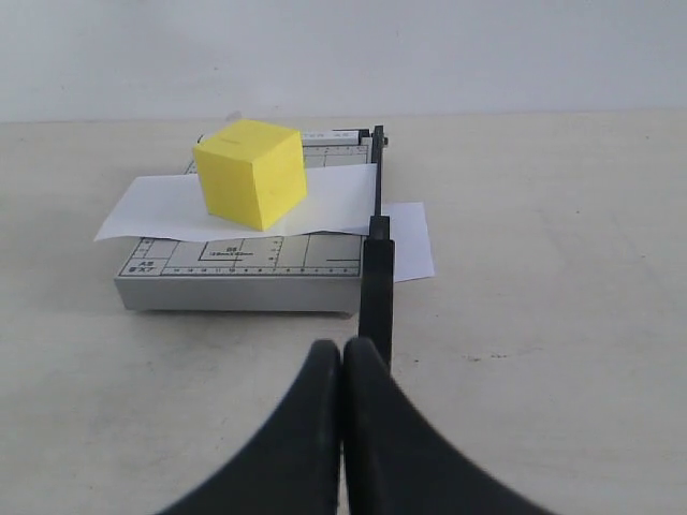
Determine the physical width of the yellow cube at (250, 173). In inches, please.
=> Approximately 3.2 in.
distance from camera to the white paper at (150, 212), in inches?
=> Estimated at 17.3 in.
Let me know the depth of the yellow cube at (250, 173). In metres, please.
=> Roughly 0.379 m.
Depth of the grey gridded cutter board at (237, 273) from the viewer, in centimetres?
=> The camera is 36.8 cm from the grey gridded cutter board at (237, 273).
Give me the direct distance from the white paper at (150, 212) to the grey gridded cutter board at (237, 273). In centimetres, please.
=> approx 11.9 cm
